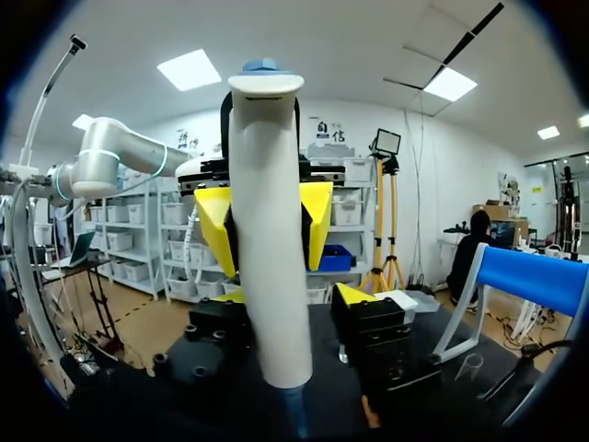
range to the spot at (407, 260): 2.30 meters
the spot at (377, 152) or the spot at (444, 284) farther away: the spot at (444, 284)
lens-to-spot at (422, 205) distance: 2.30 meters
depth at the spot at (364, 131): 2.30 meters
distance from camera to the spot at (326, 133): 2.31 meters
